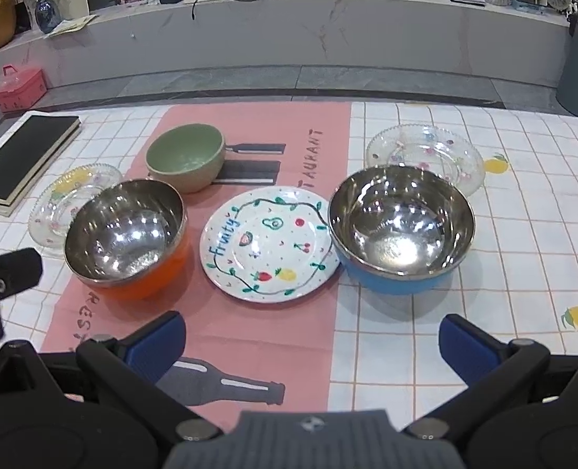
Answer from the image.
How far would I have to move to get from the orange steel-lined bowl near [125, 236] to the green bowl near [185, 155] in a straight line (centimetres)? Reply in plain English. roughly 14.4 cm
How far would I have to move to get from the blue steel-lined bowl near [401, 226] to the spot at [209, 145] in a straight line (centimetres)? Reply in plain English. approx 25.1 cm
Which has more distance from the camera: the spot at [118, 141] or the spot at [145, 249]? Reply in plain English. The spot at [118, 141] is farther.
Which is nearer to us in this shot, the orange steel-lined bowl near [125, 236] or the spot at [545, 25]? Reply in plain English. The orange steel-lined bowl near [125, 236] is nearer the lens.
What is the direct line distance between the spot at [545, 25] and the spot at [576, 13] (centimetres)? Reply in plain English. Estimated: 16.3 cm.
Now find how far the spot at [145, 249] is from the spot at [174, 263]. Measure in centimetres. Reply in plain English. Best guess: 5.5 cm.
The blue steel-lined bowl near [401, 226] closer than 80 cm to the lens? Yes.
